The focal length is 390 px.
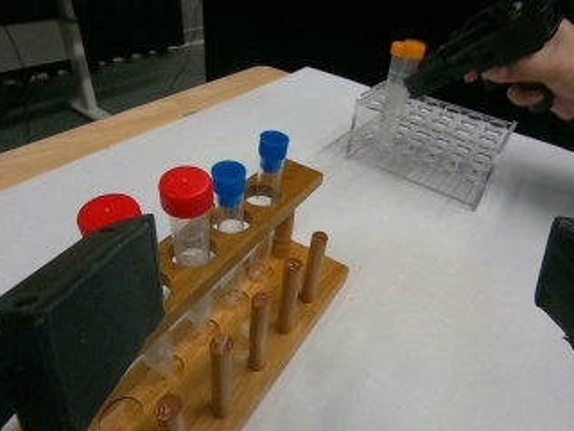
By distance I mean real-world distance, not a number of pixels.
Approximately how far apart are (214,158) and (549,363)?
0.35 meters

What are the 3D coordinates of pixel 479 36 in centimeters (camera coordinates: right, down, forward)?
(18.4, -17.1, 35.9)

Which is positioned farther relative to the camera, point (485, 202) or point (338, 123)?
point (338, 123)

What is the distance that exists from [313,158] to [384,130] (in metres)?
0.09

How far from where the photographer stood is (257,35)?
148.0cm

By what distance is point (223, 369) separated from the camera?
172 mm

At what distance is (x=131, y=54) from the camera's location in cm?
235.0

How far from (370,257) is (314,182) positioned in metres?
0.10

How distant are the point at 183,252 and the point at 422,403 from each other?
0.17 meters

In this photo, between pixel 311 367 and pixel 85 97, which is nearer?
pixel 311 367

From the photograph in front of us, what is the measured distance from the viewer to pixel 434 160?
39.0 centimetres

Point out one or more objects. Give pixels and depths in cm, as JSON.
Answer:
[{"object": "tube", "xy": [400, 76], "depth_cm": 37.9}, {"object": "wooden rack", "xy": [237, 304], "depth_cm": 25.4}]

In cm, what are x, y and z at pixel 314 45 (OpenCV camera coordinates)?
(9.4, -56.3, 128.9)

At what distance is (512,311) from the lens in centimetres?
28.6

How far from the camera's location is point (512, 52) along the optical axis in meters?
0.32

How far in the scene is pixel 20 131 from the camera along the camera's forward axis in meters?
1.64

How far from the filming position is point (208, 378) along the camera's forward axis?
0.709ft
